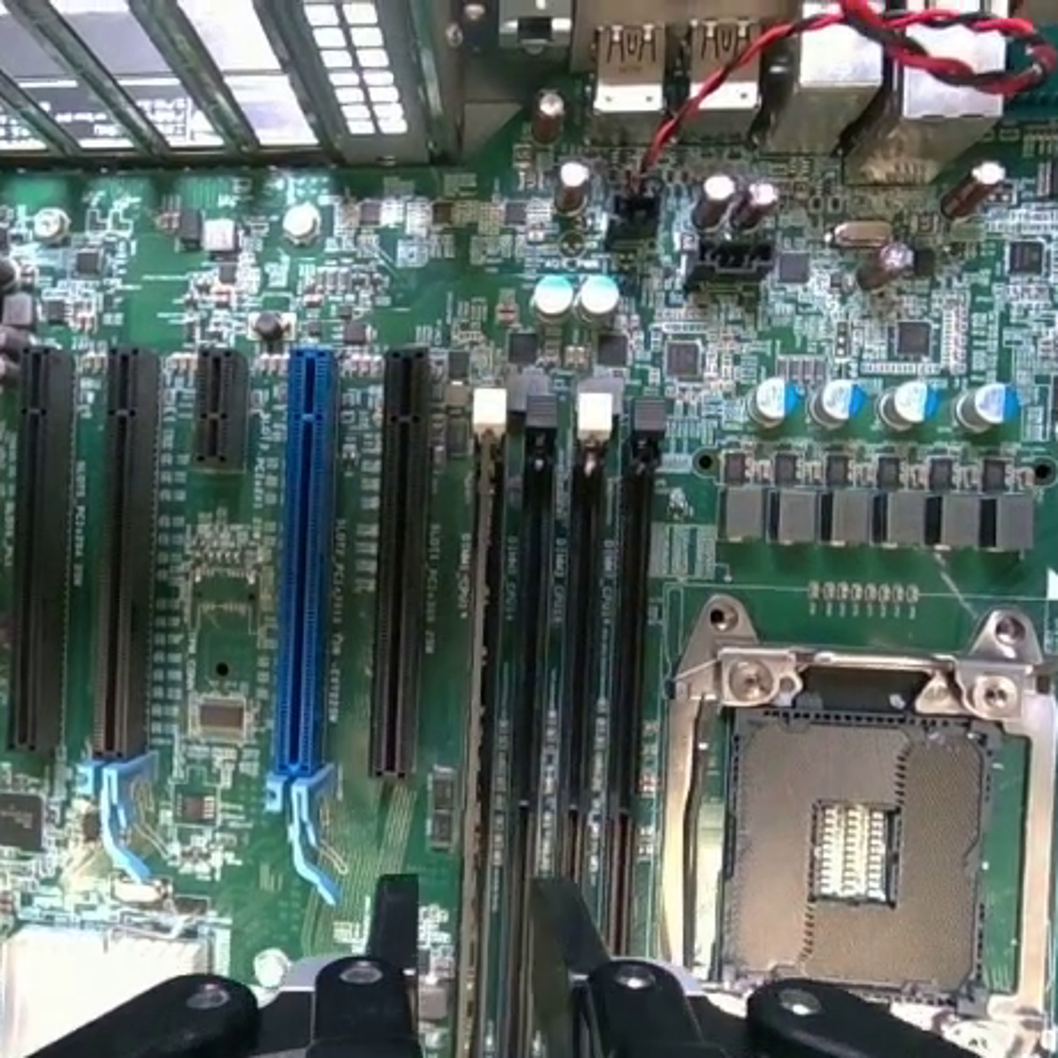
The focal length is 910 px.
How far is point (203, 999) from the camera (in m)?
0.091
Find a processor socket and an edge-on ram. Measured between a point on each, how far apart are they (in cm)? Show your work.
Processor socket: at (868, 806), depth ≈ 18.5 cm
Edge-on ram: at (484, 693), depth ≈ 19.3 cm
Offset in the image plane ≈ 8.2 cm
Depth offset = 19.3 - 18.5 = 0.8 cm
Total distance = √(offset in the image plane² + depth offset²) = √(8.2² + 0.8²) = 8.2 cm
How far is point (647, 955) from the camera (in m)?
0.190
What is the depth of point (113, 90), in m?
0.174
